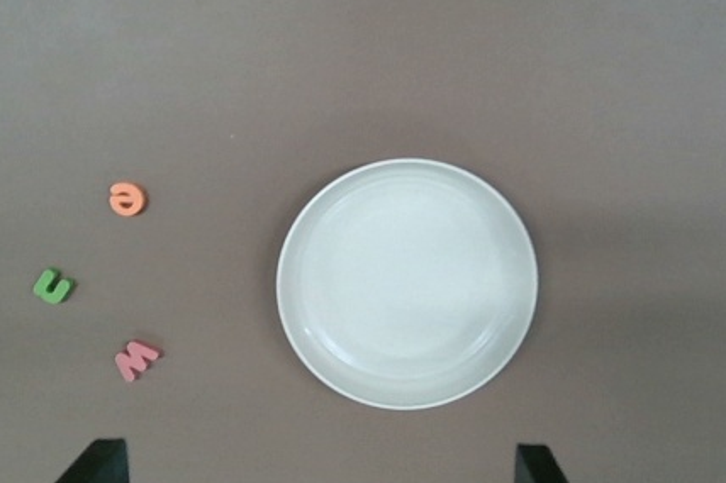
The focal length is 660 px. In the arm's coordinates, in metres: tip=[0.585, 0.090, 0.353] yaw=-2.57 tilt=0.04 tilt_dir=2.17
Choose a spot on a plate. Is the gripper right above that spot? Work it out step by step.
Plate: pixel (406, 275)
Where the gripper would land: (351, 227)
Error right in the picture: about 0.043 m
Error up in the picture: about -0.039 m
Picture right, in the arm's axes = (cos(yaw), sin(yaw)) = (cos(-2.57), sin(-2.57)) = (-0.841, -0.541)
Picture up, in the arm's axes = (-sin(yaw), cos(yaw)) = (0.541, -0.841)
Move = error right * picture right + error up * picture up = 0.043 * (-0.841, -0.541) + (-0.039) * (0.541, -0.841) = (-0.057, 0.010) m
Target = tip + move = (0.585, 0.090) + (-0.057, 0.010) = (0.528, 0.100) m
Length of the move = sqrt((-0.057)^2 + 0.010^2) = 0.058 m
Lined up (within 0.02 m)? 0.058 >= 0.02, so no
